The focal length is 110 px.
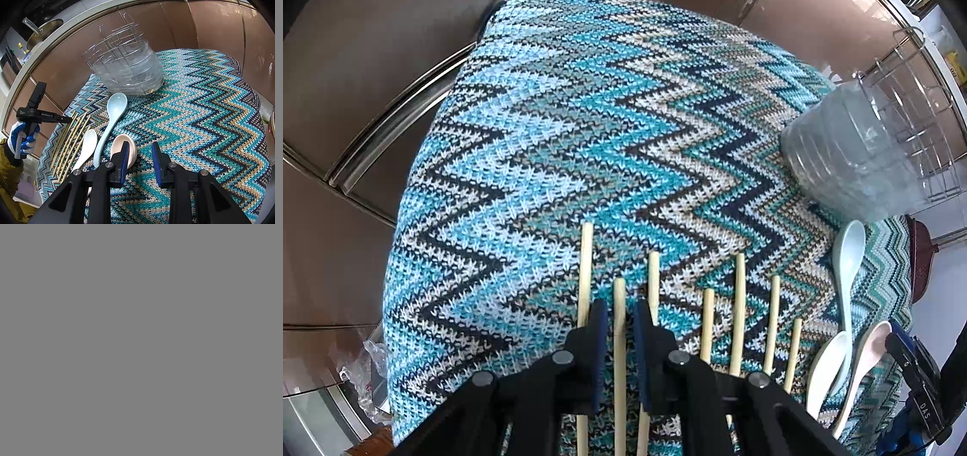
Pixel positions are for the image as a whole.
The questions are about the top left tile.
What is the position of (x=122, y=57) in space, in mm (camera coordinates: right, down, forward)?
(-28, -94, 146)

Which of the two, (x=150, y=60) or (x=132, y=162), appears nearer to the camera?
(x=132, y=162)

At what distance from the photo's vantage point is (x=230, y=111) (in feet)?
0.390

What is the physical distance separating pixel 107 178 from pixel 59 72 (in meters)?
0.563

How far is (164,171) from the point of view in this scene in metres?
0.070

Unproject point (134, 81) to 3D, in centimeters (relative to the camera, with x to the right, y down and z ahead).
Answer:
(-0.9, -6.5, 18.3)

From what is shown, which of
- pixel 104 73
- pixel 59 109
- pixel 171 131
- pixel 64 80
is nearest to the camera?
pixel 171 131

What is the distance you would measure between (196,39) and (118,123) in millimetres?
989

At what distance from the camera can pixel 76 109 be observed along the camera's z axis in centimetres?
32.8

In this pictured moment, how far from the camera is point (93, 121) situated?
0.236 m

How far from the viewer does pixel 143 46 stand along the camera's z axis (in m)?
0.140

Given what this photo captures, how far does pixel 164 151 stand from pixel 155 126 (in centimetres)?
4.5

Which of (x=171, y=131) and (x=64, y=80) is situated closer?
(x=171, y=131)

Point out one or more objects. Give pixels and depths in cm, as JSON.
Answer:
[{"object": "pink spoon", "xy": [118, 142], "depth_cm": 15.0}]

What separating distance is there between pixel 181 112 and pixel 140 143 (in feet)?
0.256

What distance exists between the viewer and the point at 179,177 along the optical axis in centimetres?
6.1

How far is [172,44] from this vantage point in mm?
597

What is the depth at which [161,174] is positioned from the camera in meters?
0.068
